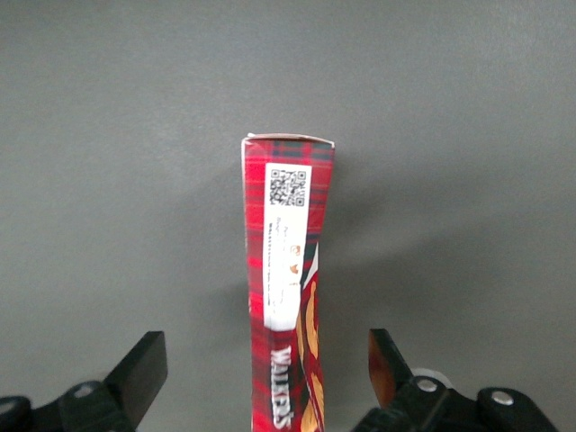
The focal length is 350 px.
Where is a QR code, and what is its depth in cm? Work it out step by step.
Pixel: (286, 184)
Endpoints: (270, 186), (305, 189)
Size in the image = √((305 − 270)² + (189 − 186)²) = 35 px
Real size ≈ 1.5 cm
Depth = focal length × real size / size in the image = 350 × 1.5 / 35 = 15.0 cm
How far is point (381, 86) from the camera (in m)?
0.24
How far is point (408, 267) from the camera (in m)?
0.26
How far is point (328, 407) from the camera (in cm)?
28.1
